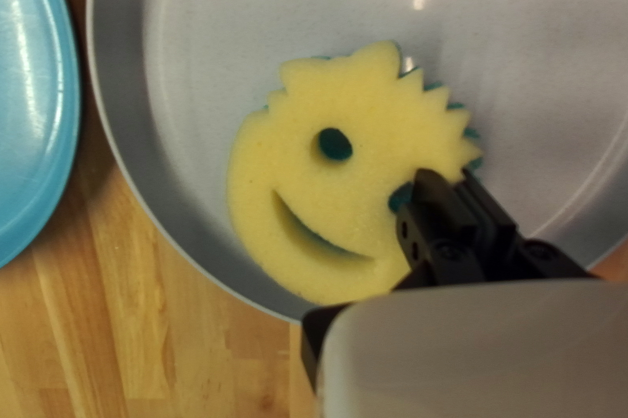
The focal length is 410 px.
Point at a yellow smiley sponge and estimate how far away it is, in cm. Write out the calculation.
Location: (331, 150)
Edge pixels: (271, 276), (410, 71)
Span in the image = √((410 − 271)² + (276 − 71)²) = 248 px
Real span ≈ 9.6 cm
Depth = focal length × real span / span in the image = 410 × 9.6 / 248 = 15.9 cm
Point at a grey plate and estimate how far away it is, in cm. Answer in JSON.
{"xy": [540, 60], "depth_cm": 17.9}
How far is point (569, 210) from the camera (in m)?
0.202
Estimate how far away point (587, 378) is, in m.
0.061
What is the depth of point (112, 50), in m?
0.168
